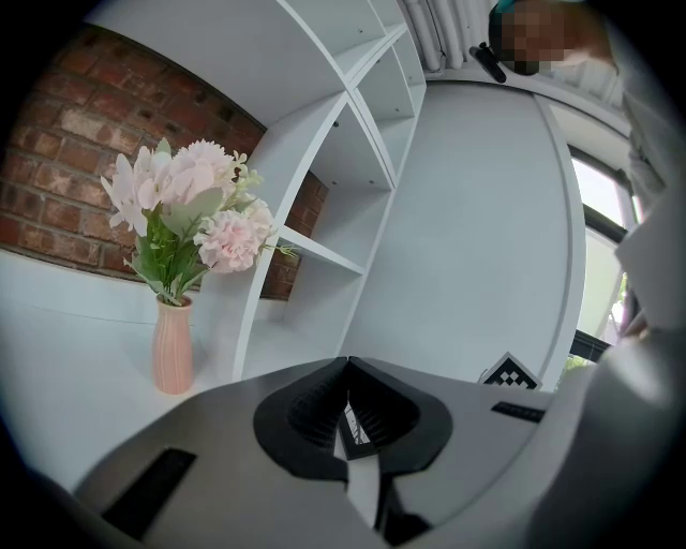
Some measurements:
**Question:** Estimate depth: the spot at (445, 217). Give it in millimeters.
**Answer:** 639 mm

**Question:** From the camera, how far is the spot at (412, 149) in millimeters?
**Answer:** 765 mm

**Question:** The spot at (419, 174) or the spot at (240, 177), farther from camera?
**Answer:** the spot at (419, 174)

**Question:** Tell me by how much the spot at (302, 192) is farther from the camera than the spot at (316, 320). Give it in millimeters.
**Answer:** 88 mm

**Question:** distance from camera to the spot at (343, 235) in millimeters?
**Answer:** 459 mm

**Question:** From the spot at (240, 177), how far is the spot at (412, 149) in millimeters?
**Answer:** 1040 mm

